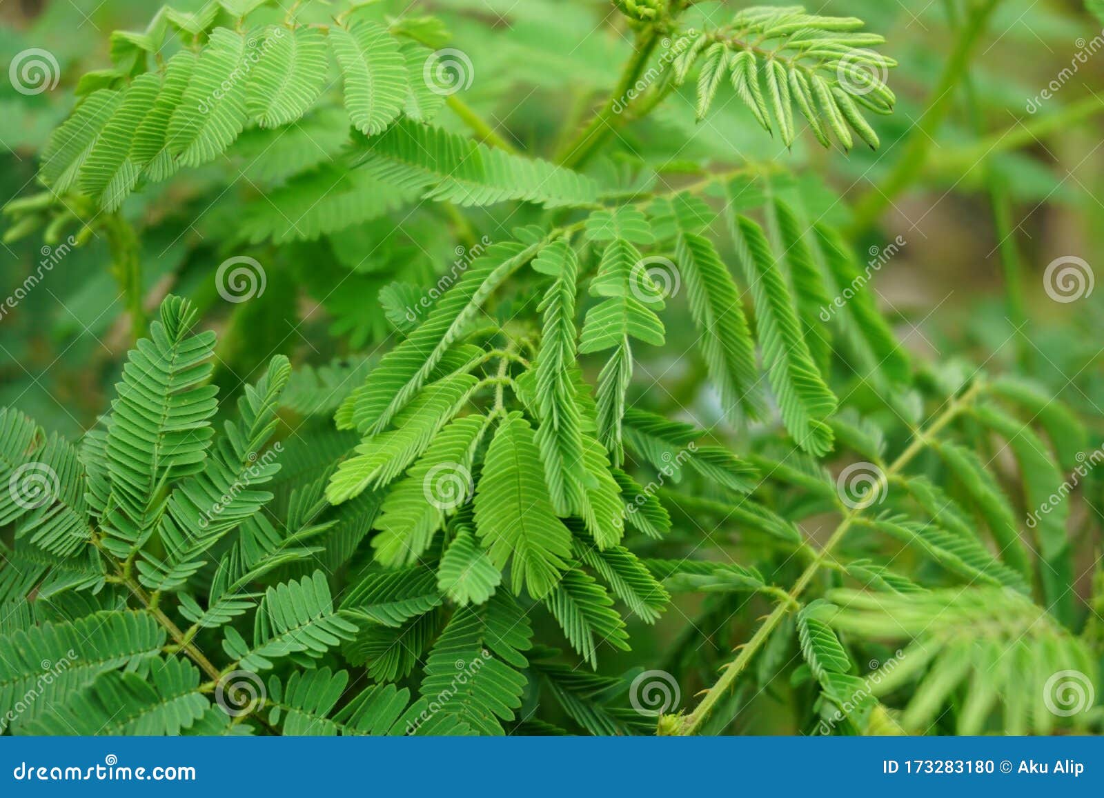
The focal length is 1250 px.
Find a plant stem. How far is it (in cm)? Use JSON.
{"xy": [814, 565], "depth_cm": 23.5}
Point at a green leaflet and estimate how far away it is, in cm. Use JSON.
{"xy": [559, 380], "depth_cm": 20.6}
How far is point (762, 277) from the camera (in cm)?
23.6
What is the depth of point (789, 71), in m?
0.21
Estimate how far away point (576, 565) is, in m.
0.21
